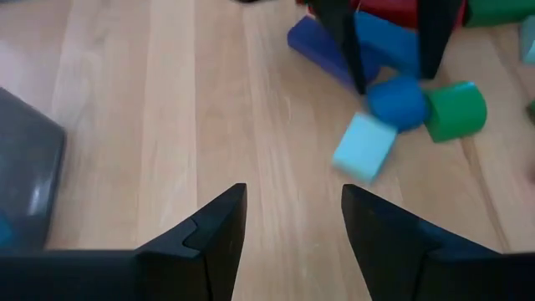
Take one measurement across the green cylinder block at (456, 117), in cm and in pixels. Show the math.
Actual size ≈ 3.3 cm
Edge pixels: (448, 87), (461, 135)
Size in the image = sqrt((461 - 448)^2 + (135 - 87)^2) = 50 px
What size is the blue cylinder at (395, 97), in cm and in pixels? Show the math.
Actual size ≈ 3.6 cm
Edge pixels: (389, 80), (407, 130)
Size in the image = sqrt((407 - 389)^2 + (130 - 80)^2) = 53 px
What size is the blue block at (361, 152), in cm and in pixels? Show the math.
Actual size ≈ 4.0 cm
Edge pixels: (350, 175), (378, 121)
Size in the image = sqrt((378 - 350)^2 + (175 - 121)^2) = 61 px
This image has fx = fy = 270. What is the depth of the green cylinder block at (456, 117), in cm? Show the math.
Distance = focal length * actual size / size in the image = 270 * 3.3 / 50 = 17.8 cm
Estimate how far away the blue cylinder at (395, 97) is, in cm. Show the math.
Distance = focal length * actual size / size in the image = 270 * 3.6 / 53 = 18.3 cm
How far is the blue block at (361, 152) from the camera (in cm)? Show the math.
Distance = focal length * actual size / size in the image = 270 * 4.0 / 61 = 17.7 cm
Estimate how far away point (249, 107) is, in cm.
21.6
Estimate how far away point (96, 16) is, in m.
0.280
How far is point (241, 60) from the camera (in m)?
0.233
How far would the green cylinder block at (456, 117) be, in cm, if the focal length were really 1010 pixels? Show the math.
Distance = focal length * actual size / size in the image = 1010 * 3.3 / 50 = 66.7 cm
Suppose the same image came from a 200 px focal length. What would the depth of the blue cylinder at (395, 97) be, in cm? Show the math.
Distance = focal length * actual size / size in the image = 200 * 3.6 / 53 = 13.6 cm
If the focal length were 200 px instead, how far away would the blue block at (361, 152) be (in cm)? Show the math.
Distance = focal length * actual size / size in the image = 200 * 4.0 / 61 = 13.1 cm
